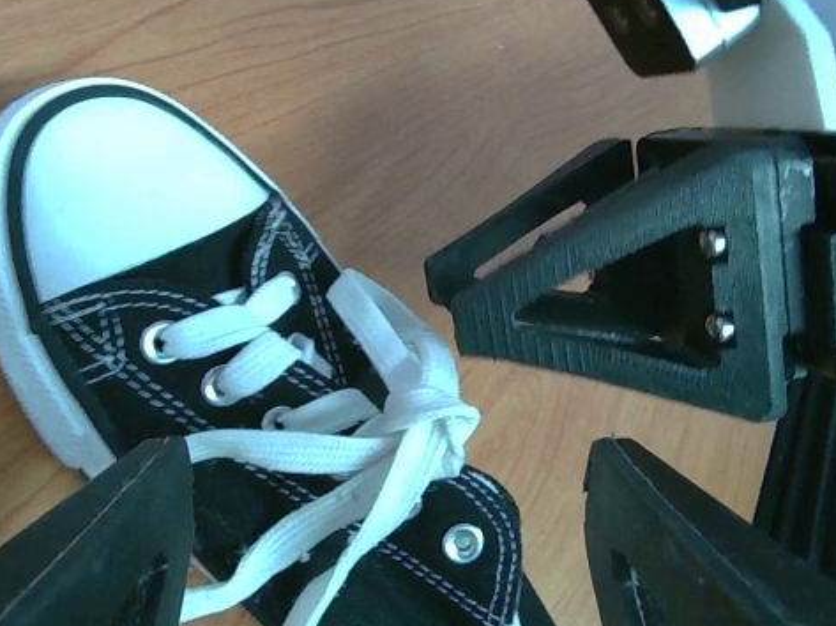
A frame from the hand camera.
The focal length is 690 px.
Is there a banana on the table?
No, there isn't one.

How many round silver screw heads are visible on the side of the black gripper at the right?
There are two screw heads.

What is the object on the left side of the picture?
A black and white sneaker

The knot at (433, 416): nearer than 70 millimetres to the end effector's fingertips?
yep

